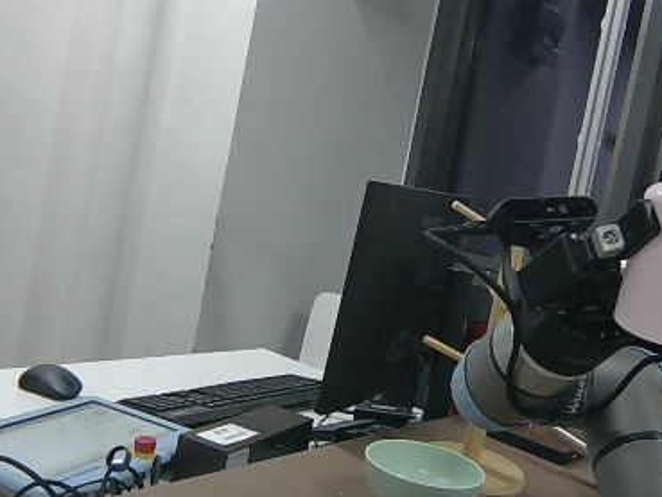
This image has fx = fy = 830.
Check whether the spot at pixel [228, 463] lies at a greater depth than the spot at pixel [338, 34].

no

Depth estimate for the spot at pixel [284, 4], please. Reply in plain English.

The camera sees the spot at pixel [284, 4] at a depth of 2.57 meters.

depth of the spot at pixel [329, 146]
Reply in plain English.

The spot at pixel [329, 146] appears at a camera distance of 2.89 meters.

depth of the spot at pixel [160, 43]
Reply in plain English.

In camera coordinates, the spot at pixel [160, 43] has a depth of 2.66 meters.

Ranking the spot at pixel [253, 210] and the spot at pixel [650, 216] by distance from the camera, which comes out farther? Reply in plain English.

In terms of distance to the camera, between the spot at pixel [253, 210] and the spot at pixel [650, 216] the larger belongs to the spot at pixel [253, 210].

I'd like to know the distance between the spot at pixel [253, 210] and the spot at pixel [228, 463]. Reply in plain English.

The distance from the spot at pixel [253, 210] to the spot at pixel [228, 463] is 1.62 meters.

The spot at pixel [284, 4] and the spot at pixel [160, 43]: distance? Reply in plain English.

The vector from the spot at pixel [284, 4] to the spot at pixel [160, 43] has a length of 0.41 meters.

